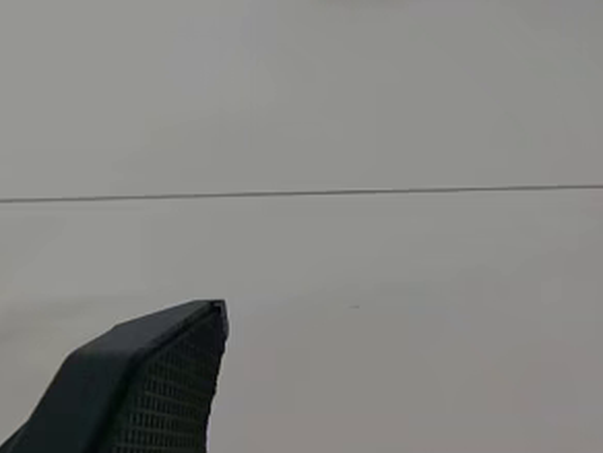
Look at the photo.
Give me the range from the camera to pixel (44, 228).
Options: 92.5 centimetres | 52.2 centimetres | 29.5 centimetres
29.5 centimetres
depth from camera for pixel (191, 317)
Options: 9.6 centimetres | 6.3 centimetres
9.6 centimetres
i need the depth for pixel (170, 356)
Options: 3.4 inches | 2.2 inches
3.4 inches
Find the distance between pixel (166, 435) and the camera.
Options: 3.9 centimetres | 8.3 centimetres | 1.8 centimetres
8.3 centimetres
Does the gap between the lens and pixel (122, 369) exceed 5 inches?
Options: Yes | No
No
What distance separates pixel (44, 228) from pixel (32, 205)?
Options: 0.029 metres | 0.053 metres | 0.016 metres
0.016 metres
